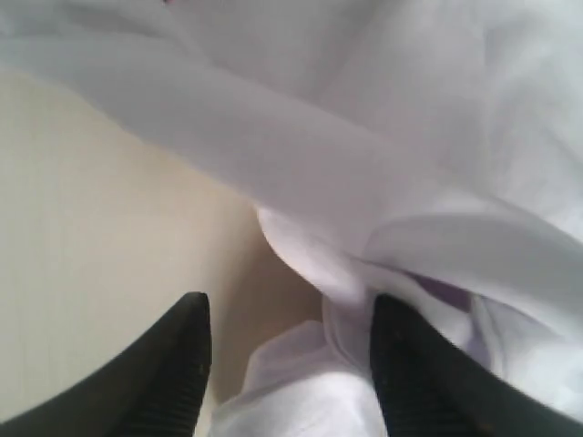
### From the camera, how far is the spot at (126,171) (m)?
About 0.160 metres.

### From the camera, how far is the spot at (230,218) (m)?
About 0.166 metres.

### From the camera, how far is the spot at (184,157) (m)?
About 0.167 metres.

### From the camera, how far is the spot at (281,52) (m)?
About 0.177 metres.

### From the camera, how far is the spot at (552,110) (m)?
About 0.192 metres.

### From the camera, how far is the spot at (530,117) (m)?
About 0.191 metres.

